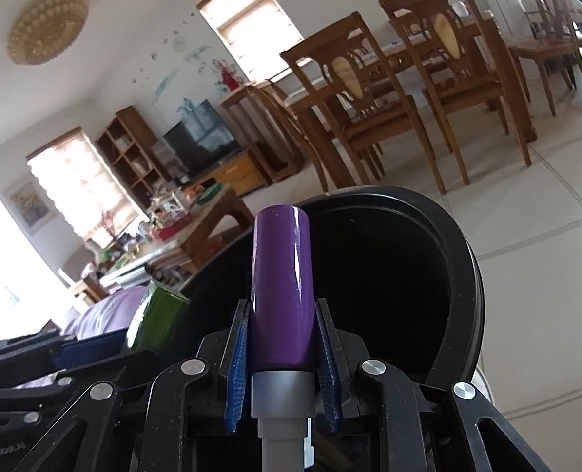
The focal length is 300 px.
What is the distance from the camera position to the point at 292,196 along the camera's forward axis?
2.785 m

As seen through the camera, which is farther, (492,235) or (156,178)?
(156,178)

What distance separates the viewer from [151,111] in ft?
12.900

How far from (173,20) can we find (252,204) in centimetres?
277.2

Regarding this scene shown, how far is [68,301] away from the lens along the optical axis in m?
3.113

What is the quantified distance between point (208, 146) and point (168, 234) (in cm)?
198.7

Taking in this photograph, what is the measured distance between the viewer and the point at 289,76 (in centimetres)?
327.0

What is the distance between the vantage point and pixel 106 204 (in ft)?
13.171

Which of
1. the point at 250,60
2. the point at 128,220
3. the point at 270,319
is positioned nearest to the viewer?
the point at 270,319

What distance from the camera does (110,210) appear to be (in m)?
4.037

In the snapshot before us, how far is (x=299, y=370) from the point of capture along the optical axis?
0.106m

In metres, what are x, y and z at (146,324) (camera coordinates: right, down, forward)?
(-0.085, 0.053, 0.160)

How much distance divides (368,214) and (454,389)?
19.7cm

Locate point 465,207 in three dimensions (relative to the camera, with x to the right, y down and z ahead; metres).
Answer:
(0.872, -0.146, 1.328)

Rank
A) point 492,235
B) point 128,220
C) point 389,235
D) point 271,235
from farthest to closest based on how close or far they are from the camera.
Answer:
point 128,220
point 492,235
point 389,235
point 271,235

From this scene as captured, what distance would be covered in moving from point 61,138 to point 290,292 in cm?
514.9

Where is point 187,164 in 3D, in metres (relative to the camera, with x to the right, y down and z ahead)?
(-1.428, -1.003, 3.955)

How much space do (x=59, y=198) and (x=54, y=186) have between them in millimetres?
213

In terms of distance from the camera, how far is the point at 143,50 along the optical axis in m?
3.363

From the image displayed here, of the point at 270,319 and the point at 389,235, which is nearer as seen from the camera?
the point at 270,319

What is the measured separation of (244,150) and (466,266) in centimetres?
349.4

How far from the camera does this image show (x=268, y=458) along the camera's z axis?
94 mm

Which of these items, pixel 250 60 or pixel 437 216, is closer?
pixel 437 216
